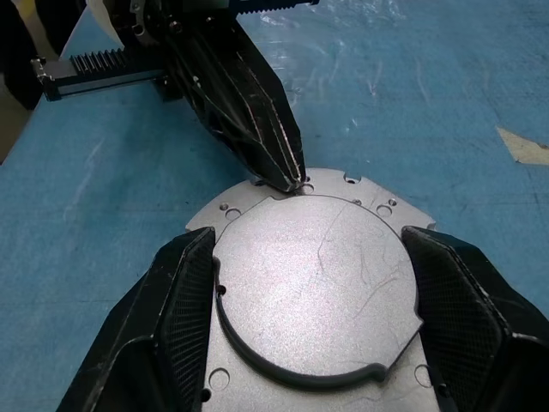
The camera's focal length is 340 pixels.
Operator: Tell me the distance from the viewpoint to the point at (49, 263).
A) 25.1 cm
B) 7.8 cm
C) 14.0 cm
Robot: C)
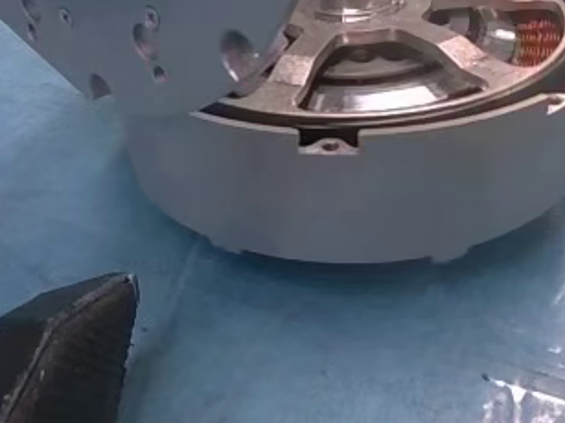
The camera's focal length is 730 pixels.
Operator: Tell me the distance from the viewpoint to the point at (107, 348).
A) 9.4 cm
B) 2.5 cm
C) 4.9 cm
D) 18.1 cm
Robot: A)
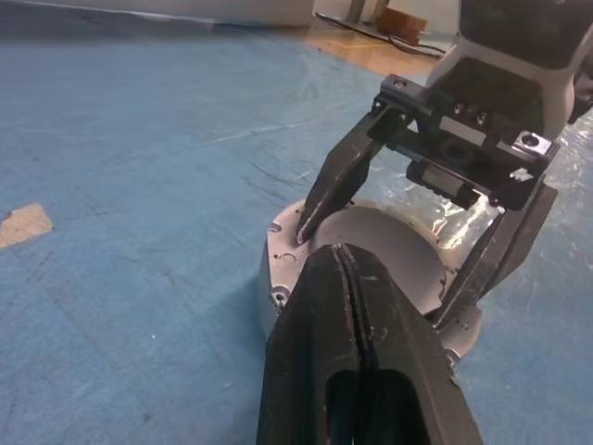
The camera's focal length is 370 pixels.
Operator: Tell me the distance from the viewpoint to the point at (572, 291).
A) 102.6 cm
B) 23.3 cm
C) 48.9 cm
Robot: B)
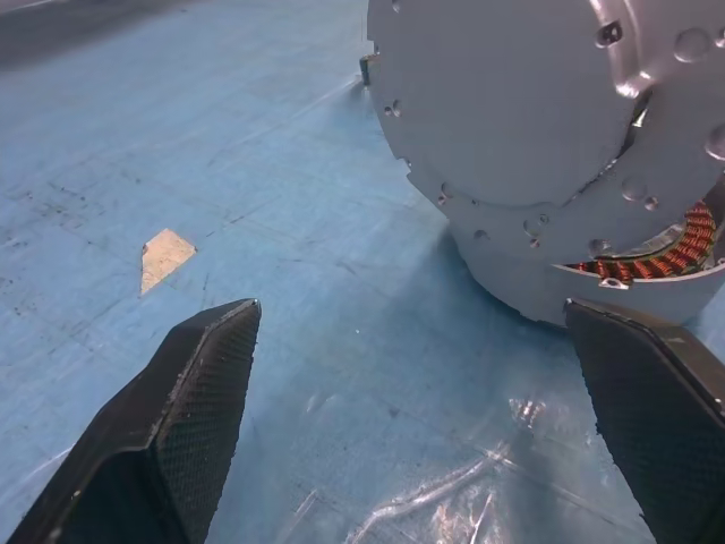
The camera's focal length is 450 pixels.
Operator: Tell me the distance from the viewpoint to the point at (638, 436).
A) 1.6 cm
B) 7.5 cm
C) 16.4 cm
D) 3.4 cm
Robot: B)
